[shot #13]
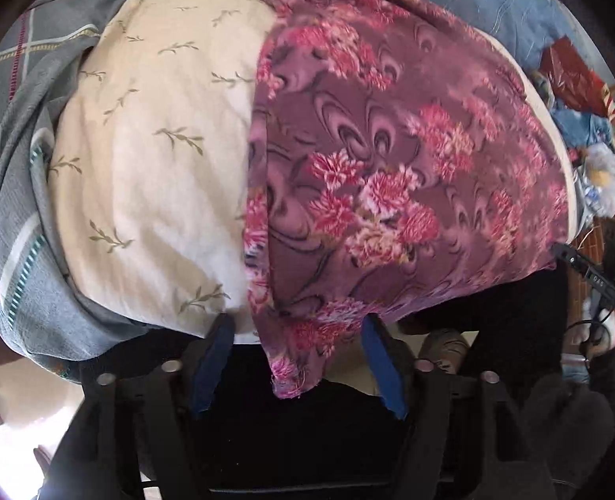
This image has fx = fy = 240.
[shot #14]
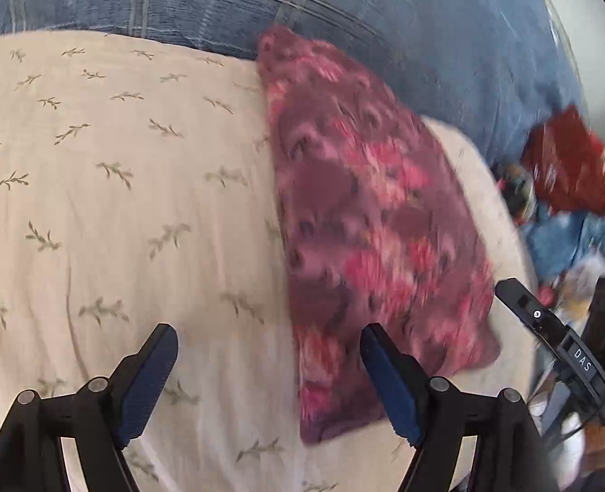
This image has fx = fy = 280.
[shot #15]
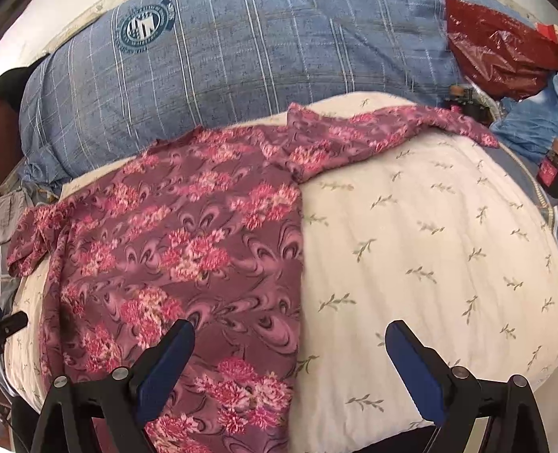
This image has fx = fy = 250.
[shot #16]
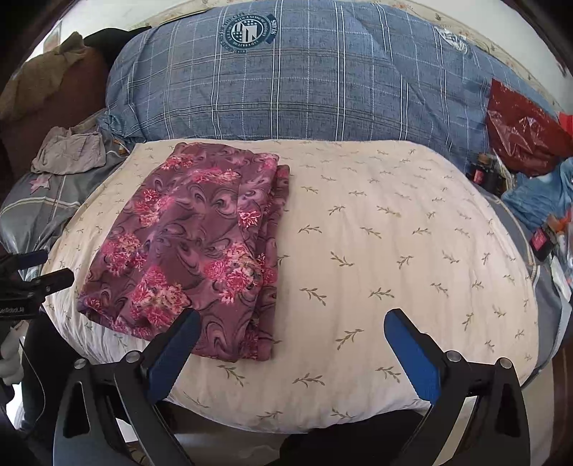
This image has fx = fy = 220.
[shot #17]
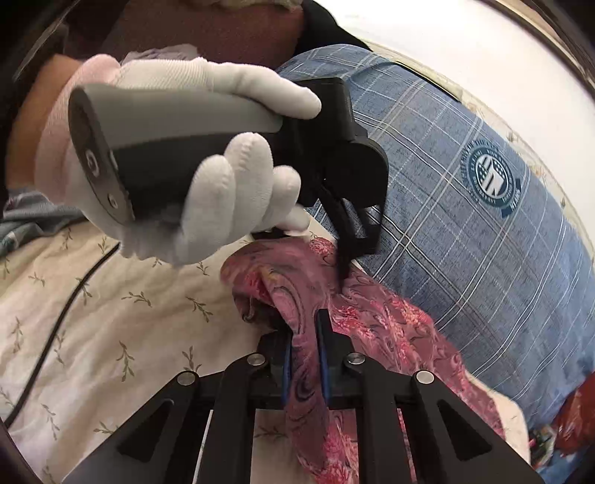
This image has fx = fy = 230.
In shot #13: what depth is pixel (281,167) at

The distance between the lens and pixel (281,167) is 9.2 cm.

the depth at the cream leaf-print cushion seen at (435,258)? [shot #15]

The picture puts the cream leaf-print cushion seen at (435,258) at a depth of 17.1 cm.

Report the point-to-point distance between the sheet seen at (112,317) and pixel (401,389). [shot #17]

Measured point to point, the sheet seen at (112,317) and pixel (401,389) are 16.8 cm apart.

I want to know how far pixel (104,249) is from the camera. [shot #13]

The camera is separated from pixel (104,249) by 7.0 cm.

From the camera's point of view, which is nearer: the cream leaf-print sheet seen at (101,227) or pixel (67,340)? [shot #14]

Of pixel (67,340) and the cream leaf-print sheet seen at (101,227), the one nearer the lens is pixel (67,340).

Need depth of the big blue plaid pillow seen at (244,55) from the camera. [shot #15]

In camera coordinates, the big blue plaid pillow seen at (244,55) has a depth of 39.9 cm.

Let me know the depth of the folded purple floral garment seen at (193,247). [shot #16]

The camera sees the folded purple floral garment seen at (193,247) at a depth of 18.8 cm.

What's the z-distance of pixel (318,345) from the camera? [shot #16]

Pixel (318,345) is at a depth of 17.0 cm.

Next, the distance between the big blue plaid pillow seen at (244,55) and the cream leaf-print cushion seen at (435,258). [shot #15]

Measured point to point, the big blue plaid pillow seen at (244,55) and the cream leaf-print cushion seen at (435,258) are 47.6 cm apart.

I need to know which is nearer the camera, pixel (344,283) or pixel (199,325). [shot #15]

Between pixel (344,283) and pixel (199,325), the one more in the foreground is pixel (199,325).

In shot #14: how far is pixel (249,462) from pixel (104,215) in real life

Straight-line distance, pixel (104,215) to pixel (249,462): 14.7 cm.

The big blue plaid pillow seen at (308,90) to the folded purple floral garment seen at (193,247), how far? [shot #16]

The big blue plaid pillow seen at (308,90) and the folded purple floral garment seen at (193,247) sit about 45.6 cm from each other.

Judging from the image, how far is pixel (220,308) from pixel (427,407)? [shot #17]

In the real scene, pixel (220,308) and pixel (427,407) are separated by 15.0 cm, point to point.

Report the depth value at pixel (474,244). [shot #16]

Pixel (474,244) sits 22.8 cm from the camera.

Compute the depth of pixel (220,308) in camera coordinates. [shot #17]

From the look of it, pixel (220,308) is 16.3 cm from the camera.

